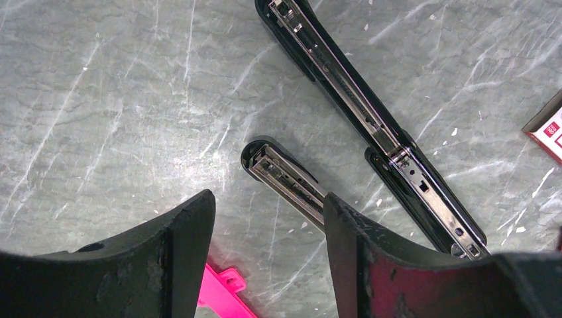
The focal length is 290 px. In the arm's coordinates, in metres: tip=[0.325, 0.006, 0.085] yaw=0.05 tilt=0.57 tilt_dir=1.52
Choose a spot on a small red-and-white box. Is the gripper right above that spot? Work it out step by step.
Small red-and-white box: pixel (543, 130)
Spot straight below the gripper: (267, 161)
Error right in the image ≈ 0.214 m
Error up in the image ≈ 0.018 m
Image right, in the arm's axes = (cos(yaw), sin(yaw)) = (cos(0.05), sin(0.05)) = (0.999, 0.050)
Image up, in the arm's axes = (-sin(yaw), cos(yaw)) = (-0.050, 0.999)
Move = error right * image right + error up * image up = 0.214 * (0.999, 0.050) + 0.018 * (-0.050, 0.999) = (0.213, 0.029) m
Goal = tip + move = (0.325, 0.006) + (0.213, 0.029) = (0.538, 0.035) m
Length of the move = sqrt(0.213^2 + 0.029^2) = 0.215 m
Lined up (within 0.02 m)? 0.215 >= 0.02, so no
